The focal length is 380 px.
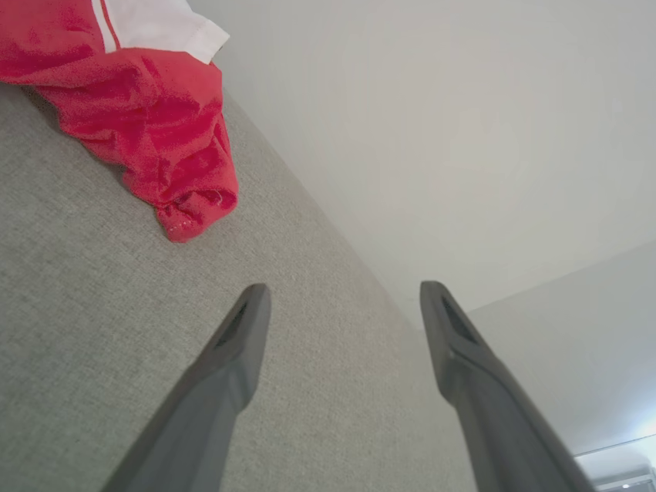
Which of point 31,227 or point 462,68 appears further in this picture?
point 462,68

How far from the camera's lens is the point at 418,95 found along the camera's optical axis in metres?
0.530

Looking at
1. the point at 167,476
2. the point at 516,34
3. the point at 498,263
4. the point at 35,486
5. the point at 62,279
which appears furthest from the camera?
the point at 498,263

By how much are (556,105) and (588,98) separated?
1.83 inches

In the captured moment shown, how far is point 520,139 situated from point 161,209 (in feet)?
1.795

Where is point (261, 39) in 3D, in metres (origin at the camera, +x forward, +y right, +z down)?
(0.494, -0.088, -0.274)

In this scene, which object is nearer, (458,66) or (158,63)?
(158,63)

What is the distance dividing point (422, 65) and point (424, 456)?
18.44 inches

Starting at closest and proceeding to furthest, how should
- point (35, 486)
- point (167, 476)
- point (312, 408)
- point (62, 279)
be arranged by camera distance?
1. point (167, 476)
2. point (35, 486)
3. point (62, 279)
4. point (312, 408)

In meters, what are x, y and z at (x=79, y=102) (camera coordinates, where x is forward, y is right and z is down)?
(0.165, -0.108, -0.062)

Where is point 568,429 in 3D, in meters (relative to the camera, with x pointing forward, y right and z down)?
(1.111, 0.731, 0.562)

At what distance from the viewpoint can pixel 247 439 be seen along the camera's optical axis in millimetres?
197

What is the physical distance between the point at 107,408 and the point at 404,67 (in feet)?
1.666

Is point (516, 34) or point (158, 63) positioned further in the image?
point (516, 34)

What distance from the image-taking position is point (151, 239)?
0.197 m

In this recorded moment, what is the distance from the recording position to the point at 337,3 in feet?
1.506

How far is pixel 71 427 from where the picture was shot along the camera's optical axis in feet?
0.467

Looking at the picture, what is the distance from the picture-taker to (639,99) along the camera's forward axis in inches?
19.87

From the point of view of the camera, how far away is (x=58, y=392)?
5.63 inches

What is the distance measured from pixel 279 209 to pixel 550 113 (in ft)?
1.523

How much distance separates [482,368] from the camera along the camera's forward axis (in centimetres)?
7.2

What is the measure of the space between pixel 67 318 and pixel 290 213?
0.627 feet

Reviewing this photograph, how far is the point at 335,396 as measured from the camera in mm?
264
